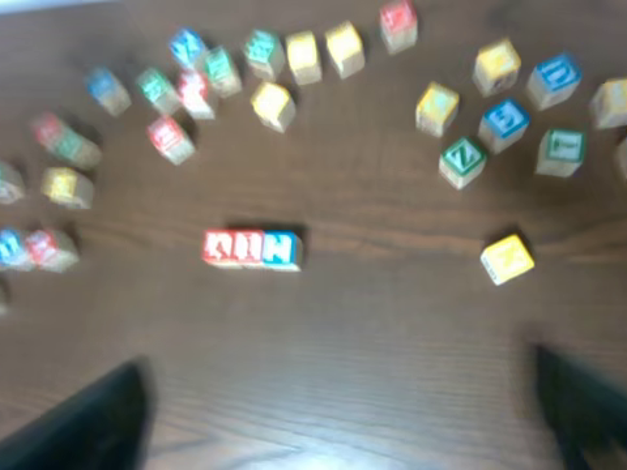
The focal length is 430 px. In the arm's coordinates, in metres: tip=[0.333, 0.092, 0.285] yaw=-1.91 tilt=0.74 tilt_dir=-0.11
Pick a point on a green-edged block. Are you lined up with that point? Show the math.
Green-edged block: at (465, 156)
Where the gripper would land if lowered vertically: (396, 365)
Gap right in the picture ≈ 0.070 m
Gap up in the picture ≈ 0.181 m
Picture right, in the arm's axes = (cos(yaw), sin(yaw)) = (cos(-1.91), sin(-1.91)) = (-0.333, -0.943)
Picture up, in the arm's axes = (-sin(yaw), cos(yaw)) = (0.943, -0.333)
Move = gap right × picture right + gap up × picture up = 0.070 × (-0.333, -0.943) + 0.181 × (0.943, -0.333) = (0.147, -0.126) m
New position = tip + move = (0.333, 0.092) + (0.147, -0.126) = (0.480, -0.034) m
Length of the move = √(0.147² + (-0.126)²) = 0.194 m
Lined up (within 0.02 m)? 0.194 ≥ 0.02, so no
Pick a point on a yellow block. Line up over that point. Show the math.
Yellow block: at (506, 256)
Where the gripper would land if lowered vertically: (396, 365)
Gap right in the picture ≈ 0.095 m
Gap up in the picture ≈ 0.089 m
Picture right, in the arm's axes = (cos(yaw), sin(yaw)) = (cos(-1.91), sin(-1.91)) = (-0.333, -0.943)
Picture up, in the arm's axes = (-sin(yaw), cos(yaw)) = (0.943, -0.333)
Move = gap right × picture right + gap up × picture up = 0.095 × (-0.333, -0.943) + 0.089 × (0.943, -0.333) = (0.052, -0.119) m
New position = tip + move = (0.333, 0.092) + (0.052, -0.119) = (0.385, -0.027) m
Length of the move = √(0.052² + (-0.119)²) = 0.130 m
Lined up already (within 0.02 m)? 0.130 ≥ 0.02, so no
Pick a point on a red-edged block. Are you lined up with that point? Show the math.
Red-edged block: at (399, 18)
Where the gripper would land if lowered vertically: (396, 365)
Gap right in the picture ≈ 0.017 m
Gap up in the picture ≈ 0.338 m
Picture right, in the arm's axes = (cos(yaw), sin(yaw)) = (cos(-1.91), sin(-1.91)) = (-0.333, -0.943)
Picture up, in the arm's axes = (-sin(yaw), cos(yaw)) = (0.943, -0.333)
Move = gap right × picture right + gap up × picture up = 0.017 × (-0.333, -0.943) + 0.338 × (0.943, -0.333) = (0.313, -0.129) m
New position = tip + move = (0.333, 0.092) + (0.313, -0.129) = (0.646, -0.037) m
Length of the move = √(0.313² + (-0.129)²) = 0.339 m
Lined up (within 0.02 m)? 0.339 ≥ 0.02, so no
